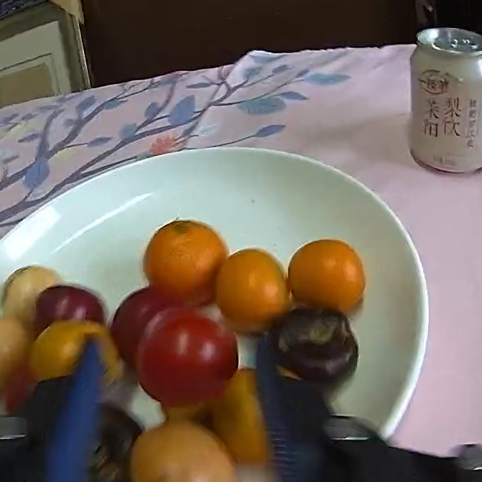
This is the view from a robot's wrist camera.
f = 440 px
Input: If this photo were flipped top-to-bottom, which side of the red fruit seen at (62, 302) would the red tomato seen at (185, 354) be on: left or right? Answer in JSON.
Output: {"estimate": "right"}
Input: First claim: the red tomato seen at (185, 354) is closer to the camera than the red fruit seen at (62, 302). Second claim: the red fruit seen at (62, 302) is closer to the camera than the red tomato seen at (185, 354). Which should be accepted, the first claim or the second claim? Answer in JSON.
Output: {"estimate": "the first claim"}
Input: If this camera image were flipped horizontally once, which side of the red tomato seen at (185, 354) would the red fruit seen at (62, 302) be on: left or right? Answer in JSON.
Output: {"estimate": "right"}
